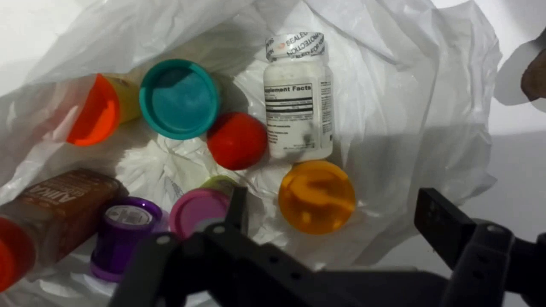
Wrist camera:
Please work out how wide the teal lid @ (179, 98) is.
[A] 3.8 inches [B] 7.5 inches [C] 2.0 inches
C
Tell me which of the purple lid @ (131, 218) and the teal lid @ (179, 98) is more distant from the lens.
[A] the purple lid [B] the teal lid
A
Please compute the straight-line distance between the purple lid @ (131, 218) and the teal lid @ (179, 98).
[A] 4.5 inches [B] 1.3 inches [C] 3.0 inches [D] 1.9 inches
A
